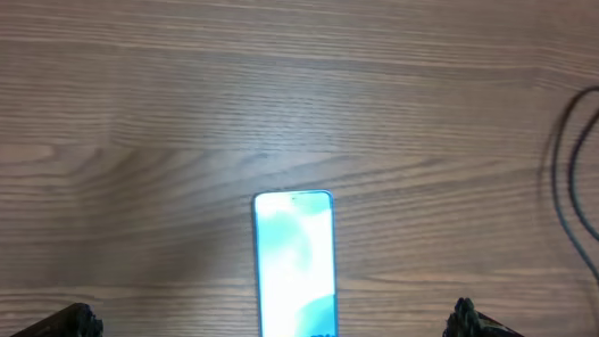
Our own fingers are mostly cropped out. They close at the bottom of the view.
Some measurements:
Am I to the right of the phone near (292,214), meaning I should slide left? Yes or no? No
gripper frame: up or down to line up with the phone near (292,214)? Down
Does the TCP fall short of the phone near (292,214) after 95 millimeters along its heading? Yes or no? Yes
